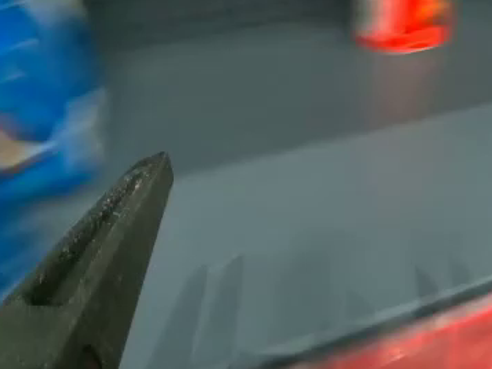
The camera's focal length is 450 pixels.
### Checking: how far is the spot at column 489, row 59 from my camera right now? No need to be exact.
About 293 millimetres from the camera.

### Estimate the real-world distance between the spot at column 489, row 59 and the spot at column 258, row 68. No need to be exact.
roughly 162 millimetres

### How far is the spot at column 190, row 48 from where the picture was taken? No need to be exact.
About 344 millimetres.

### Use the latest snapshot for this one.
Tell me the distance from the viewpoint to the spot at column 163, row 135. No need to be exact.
Depth: 289 millimetres.

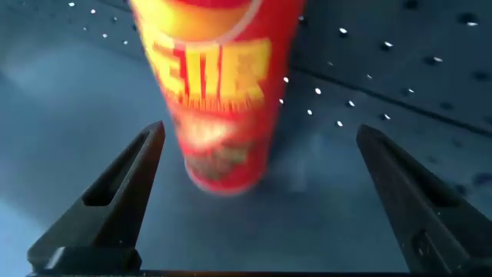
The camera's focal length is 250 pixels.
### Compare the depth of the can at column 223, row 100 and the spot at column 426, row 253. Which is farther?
Looks like the can at column 223, row 100.

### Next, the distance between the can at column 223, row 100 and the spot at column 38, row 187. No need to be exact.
Somewhere around 194 millimetres.

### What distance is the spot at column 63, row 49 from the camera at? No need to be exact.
The camera is 278 millimetres from the spot at column 63, row 49.

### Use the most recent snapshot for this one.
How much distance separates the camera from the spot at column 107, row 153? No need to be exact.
The spot at column 107, row 153 sits about 214 millimetres away.

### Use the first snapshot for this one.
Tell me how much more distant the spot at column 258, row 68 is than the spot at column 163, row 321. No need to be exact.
117 millimetres more distance.

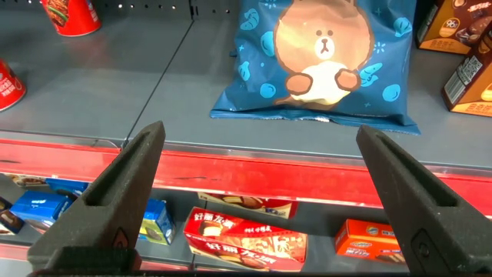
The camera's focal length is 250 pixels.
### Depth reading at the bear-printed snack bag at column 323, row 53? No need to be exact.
Depth: 203 millimetres.

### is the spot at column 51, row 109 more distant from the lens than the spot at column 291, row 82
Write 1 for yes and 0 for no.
1

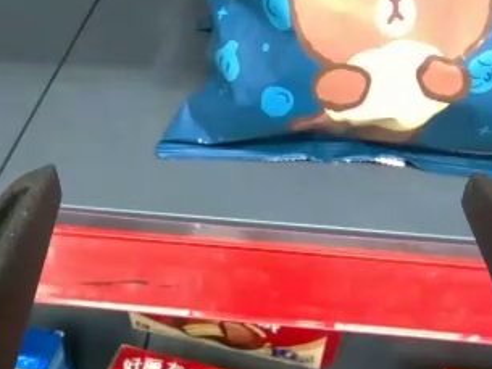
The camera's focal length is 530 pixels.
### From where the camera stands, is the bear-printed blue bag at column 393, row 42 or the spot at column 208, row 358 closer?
The closer one is the bear-printed blue bag at column 393, row 42.

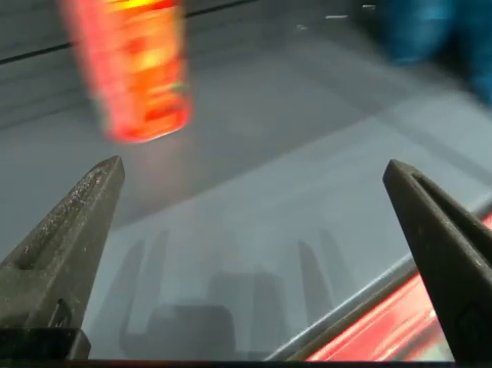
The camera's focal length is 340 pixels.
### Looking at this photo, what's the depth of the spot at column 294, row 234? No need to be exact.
About 202 millimetres from the camera.

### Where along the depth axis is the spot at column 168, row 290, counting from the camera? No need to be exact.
Somewhere near 175 millimetres.

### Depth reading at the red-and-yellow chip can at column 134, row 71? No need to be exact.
It's roughly 229 millimetres from the lens.

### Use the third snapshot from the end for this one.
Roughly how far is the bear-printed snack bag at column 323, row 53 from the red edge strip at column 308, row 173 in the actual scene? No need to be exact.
They're about 102 millimetres apart.

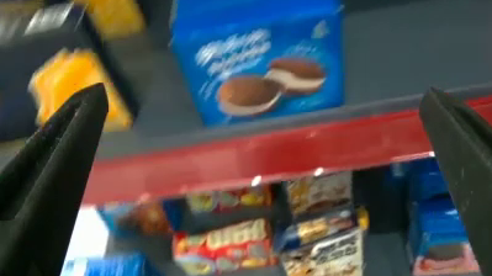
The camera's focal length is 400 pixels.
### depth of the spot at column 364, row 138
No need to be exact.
309 millimetres, roughly.

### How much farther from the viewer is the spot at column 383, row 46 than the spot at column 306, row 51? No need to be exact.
Just about 72 millimetres.

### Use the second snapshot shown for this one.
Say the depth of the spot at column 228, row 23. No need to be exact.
I'd say 84 millimetres.

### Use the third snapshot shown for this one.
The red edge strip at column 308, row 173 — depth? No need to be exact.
222 millimetres.

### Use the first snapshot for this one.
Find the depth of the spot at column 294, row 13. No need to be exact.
360 millimetres or so.

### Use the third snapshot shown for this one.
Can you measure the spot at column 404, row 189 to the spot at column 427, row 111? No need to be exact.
About 228 millimetres.

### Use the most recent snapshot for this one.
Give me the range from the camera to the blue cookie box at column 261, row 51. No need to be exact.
About 269 millimetres.

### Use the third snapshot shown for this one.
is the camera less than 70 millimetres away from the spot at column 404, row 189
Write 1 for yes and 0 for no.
0

